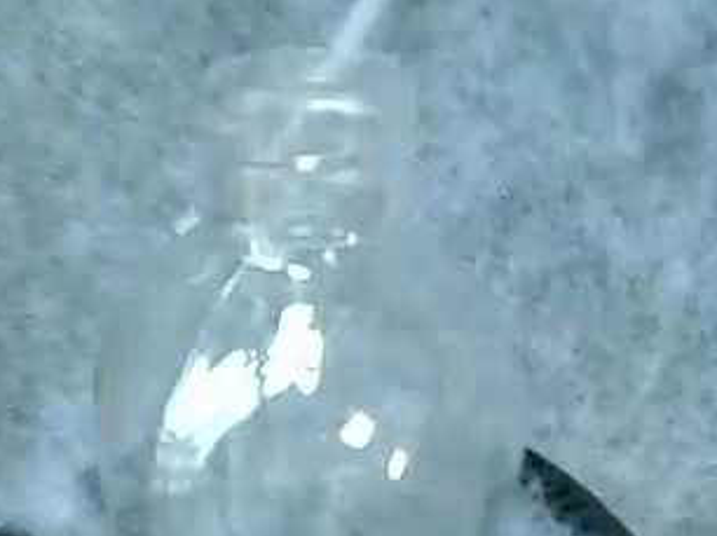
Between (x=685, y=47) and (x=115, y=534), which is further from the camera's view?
(x=685, y=47)

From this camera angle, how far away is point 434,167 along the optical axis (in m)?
0.166

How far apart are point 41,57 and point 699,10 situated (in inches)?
3.89

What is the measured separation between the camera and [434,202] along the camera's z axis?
0.548 feet

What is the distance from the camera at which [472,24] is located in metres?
0.161

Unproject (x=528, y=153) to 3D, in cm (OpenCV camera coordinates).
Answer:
(2.5, -1.7, 16.4)

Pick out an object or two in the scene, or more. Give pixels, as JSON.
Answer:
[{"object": "clear bottle", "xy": [282, 307]}]

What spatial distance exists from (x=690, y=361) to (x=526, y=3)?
5.9 centimetres

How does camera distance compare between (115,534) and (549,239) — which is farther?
(549,239)

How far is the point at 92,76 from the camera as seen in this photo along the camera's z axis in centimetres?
16.9

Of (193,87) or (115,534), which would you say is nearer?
(115,534)

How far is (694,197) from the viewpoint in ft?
0.534

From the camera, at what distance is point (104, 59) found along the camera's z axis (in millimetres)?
168

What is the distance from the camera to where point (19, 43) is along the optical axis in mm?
169

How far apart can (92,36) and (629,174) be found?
0.279 feet

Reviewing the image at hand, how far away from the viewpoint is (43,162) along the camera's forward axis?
0.567 feet

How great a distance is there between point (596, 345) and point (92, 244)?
8.2cm

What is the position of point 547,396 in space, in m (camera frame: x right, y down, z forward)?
(0.029, 0.020, 0.170)
